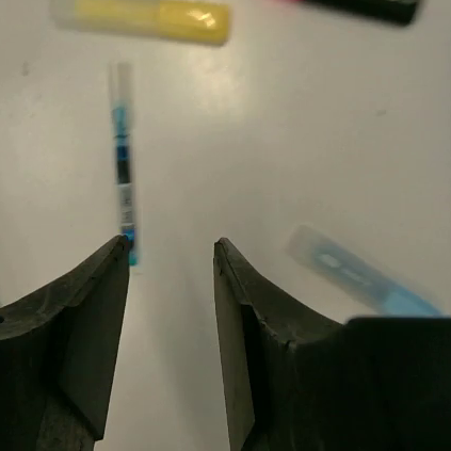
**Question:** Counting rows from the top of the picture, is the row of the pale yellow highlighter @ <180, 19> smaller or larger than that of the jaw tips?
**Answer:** smaller

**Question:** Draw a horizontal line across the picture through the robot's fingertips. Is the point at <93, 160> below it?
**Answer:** no

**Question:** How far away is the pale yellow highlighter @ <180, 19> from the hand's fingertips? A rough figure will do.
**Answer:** 0.17 m

